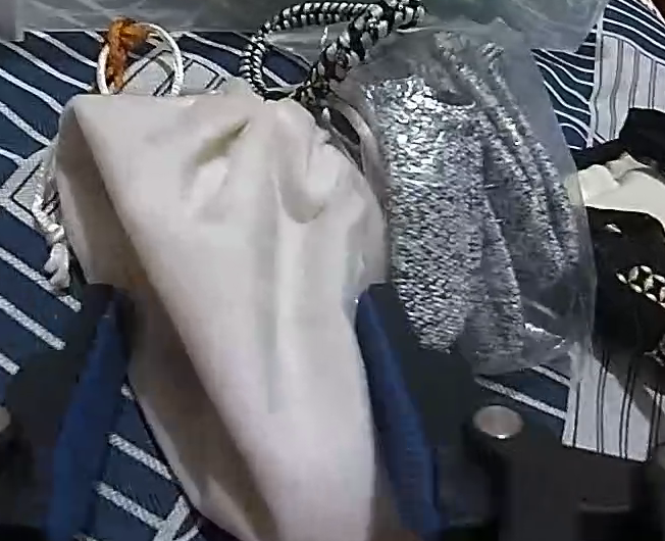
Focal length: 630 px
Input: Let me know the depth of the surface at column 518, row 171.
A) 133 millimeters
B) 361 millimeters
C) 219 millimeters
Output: A)
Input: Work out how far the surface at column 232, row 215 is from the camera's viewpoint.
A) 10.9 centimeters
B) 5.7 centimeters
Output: A)
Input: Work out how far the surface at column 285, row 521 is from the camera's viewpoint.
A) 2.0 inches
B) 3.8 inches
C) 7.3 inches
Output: B)
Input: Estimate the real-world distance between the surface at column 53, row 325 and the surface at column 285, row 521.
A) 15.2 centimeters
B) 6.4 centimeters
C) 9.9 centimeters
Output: B)
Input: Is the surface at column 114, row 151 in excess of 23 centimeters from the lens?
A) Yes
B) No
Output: B)
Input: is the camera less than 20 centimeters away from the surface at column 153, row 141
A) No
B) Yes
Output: B)
